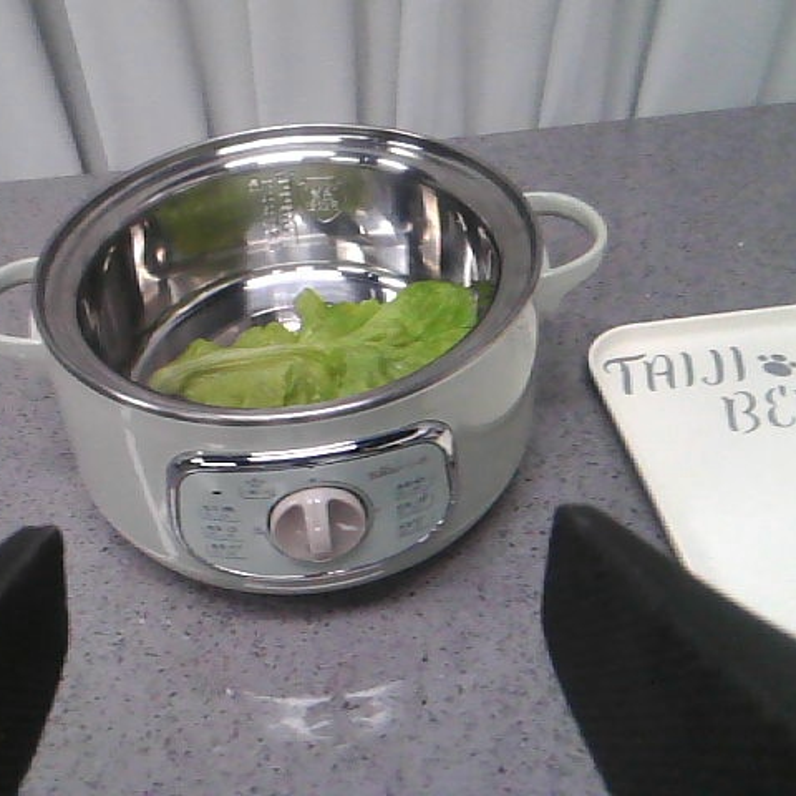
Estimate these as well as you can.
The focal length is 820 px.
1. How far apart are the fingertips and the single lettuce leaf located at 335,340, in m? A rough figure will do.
0.31 metres
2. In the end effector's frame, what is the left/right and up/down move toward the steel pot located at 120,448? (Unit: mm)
72 millimetres left and 85 millimetres down
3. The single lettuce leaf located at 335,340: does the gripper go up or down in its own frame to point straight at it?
down
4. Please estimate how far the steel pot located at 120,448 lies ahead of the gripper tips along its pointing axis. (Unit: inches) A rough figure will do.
8 inches
